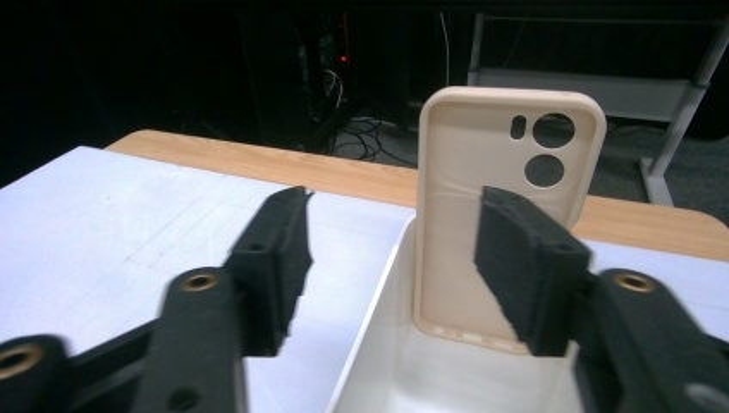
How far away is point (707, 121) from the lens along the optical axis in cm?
165.6

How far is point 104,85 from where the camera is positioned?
1.259m

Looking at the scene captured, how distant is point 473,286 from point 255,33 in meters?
1.384

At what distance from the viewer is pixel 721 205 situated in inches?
54.46

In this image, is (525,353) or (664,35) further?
(664,35)

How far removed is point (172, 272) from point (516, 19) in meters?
1.628

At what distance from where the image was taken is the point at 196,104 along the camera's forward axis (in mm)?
1499

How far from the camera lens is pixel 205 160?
1.731ft

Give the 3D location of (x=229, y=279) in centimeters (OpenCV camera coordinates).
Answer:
(-2.5, 1.4, 7.1)

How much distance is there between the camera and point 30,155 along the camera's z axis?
42.98 inches

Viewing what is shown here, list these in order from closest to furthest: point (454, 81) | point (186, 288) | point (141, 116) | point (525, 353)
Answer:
point (186, 288)
point (525, 353)
point (141, 116)
point (454, 81)

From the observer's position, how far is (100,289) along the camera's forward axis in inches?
12.87

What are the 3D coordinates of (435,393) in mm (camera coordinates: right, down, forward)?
(46, 119, 237)

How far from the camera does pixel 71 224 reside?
405mm

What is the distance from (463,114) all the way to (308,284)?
0.199 metres

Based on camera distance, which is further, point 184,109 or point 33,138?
point 184,109

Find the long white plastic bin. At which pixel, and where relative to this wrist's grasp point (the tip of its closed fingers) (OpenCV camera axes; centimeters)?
(379, 369), offset (0.0, 8.2, 9.1)
